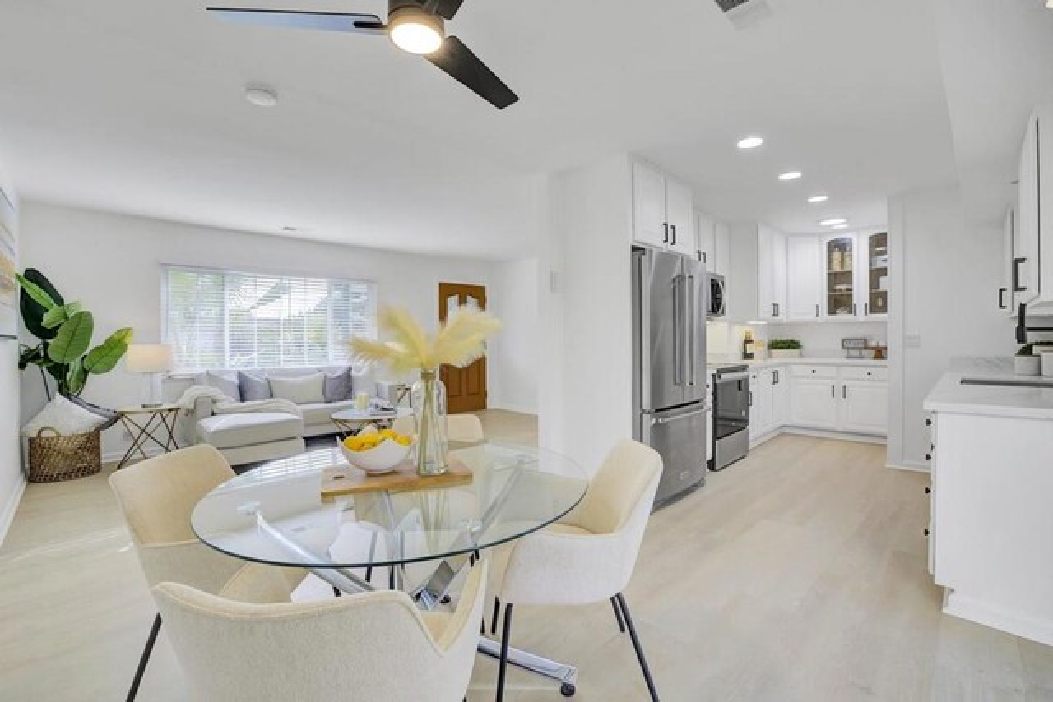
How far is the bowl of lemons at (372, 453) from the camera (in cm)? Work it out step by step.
Edge pixels: (339, 443), (411, 451)
True span ≈ 24.2 cm
Span in pixels = √((411 − 339)² + (451 − 443)²) = 72 px
Focal length ≈ 510 px
Depth = focal length × true span / span in pixels = 510 × 24.2 / 72 = 171.4 cm
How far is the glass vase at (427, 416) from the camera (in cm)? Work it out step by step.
Edge pixels: (428, 370), (432, 476)
True span ≈ 36.5 cm
Span in pixels = √((432 − 428)² + (476 − 370)²) = 106 px
Depth = focal length × true span / span in pixels = 510 × 36.5 / 106 = 175.6 cm
